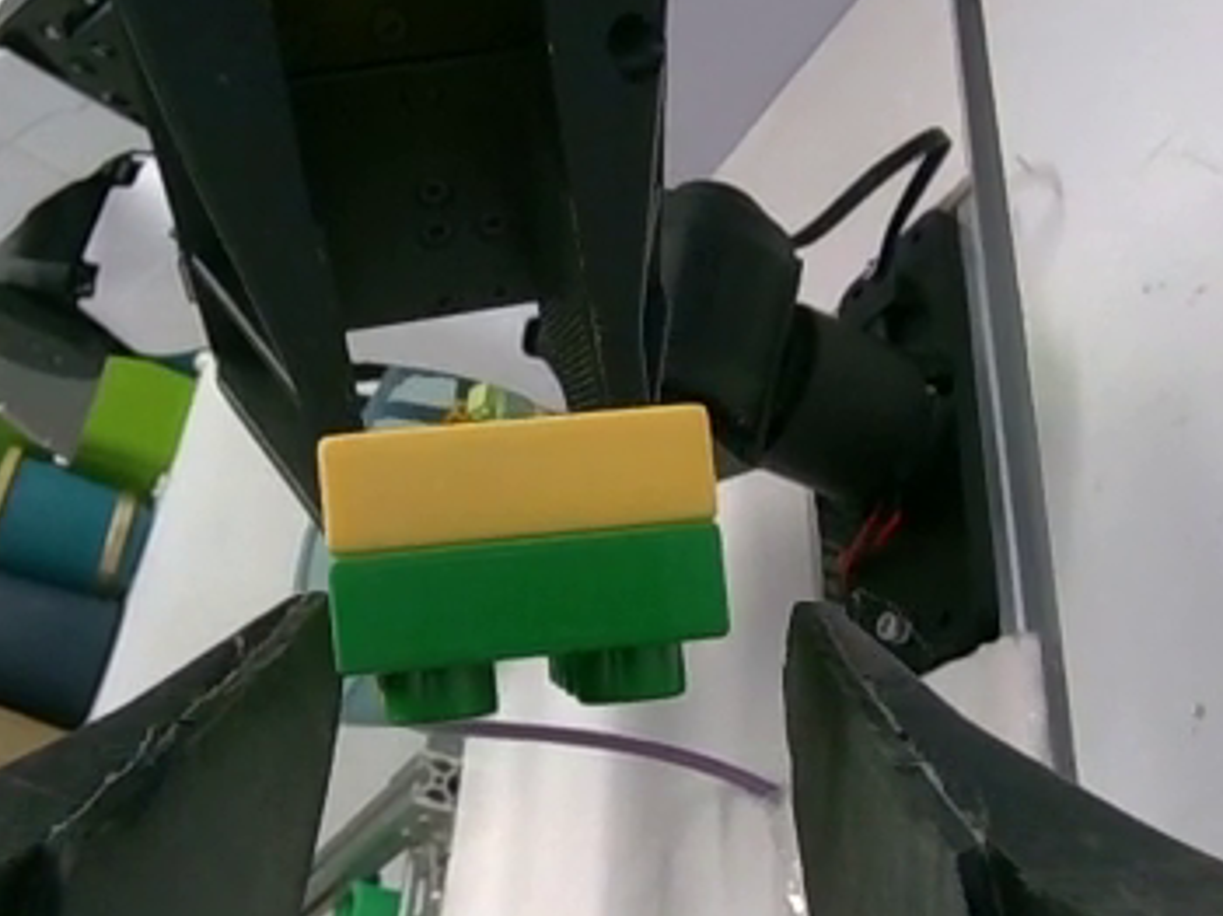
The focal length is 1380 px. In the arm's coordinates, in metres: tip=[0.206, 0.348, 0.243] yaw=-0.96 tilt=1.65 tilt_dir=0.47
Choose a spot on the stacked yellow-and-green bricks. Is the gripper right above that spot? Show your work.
Stacked yellow-and-green bricks: pixel (518, 526)
Going straight down, the gripper lands: right of the picture
Error right in the picture ~ 0.015 m (measured parallel to the ground, though from here the point appears left of the landing spot)
Error up in the picture ~ -0.005 m
Picture right, in the arm's axes = (cos(yaw), sin(yaw)) = (cos(-0.96), sin(-0.96)) = (0.574, -0.819)
Picture up, in the arm's axes = (-sin(yaw), cos(yaw)) = (0.819, 0.574)
Move = error right * picture right + error up * picture up = 0.015 * (0.574, -0.819) + (-0.005) * (0.819, 0.574) = (0.005, -0.015) m
Goal = tip + move = (0.206, 0.348) + (0.005, -0.015) = (0.211, 0.333) m
Length of the move = sqrt(0.005**2 + (-0.015)**2) = 0.016 m
Lined up (within 0.02 m)? 0.016 < 0.02, so yes
